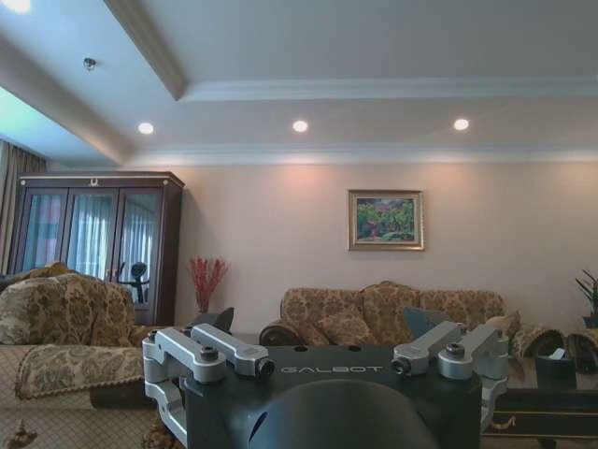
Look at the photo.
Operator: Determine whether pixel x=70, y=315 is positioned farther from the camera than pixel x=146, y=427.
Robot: yes
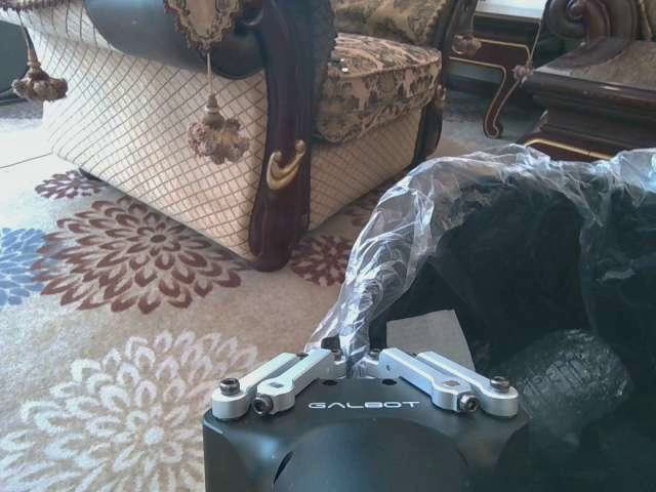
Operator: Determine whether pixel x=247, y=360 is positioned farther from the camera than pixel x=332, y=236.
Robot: no
